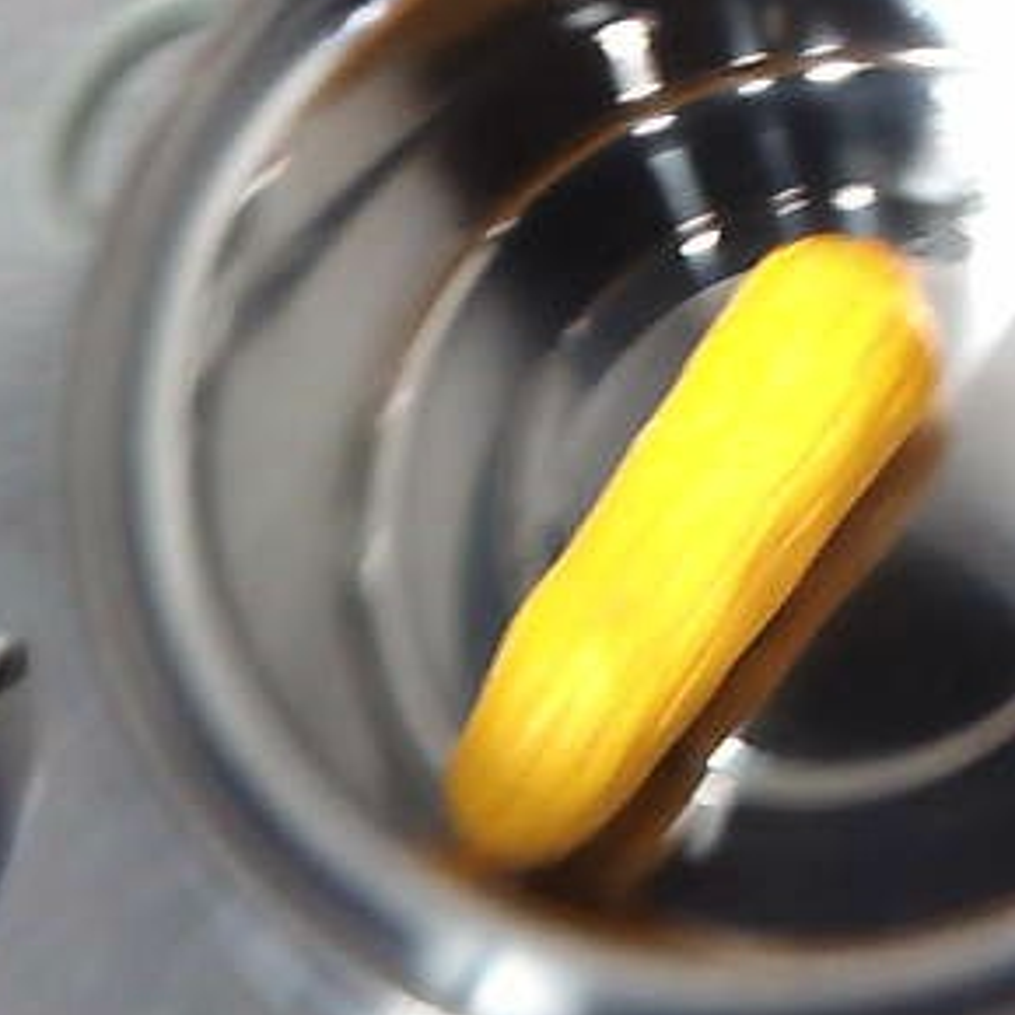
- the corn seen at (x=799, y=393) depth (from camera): 28.2 cm
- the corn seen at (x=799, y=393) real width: 3.7 cm
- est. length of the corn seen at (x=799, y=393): 13.3 cm
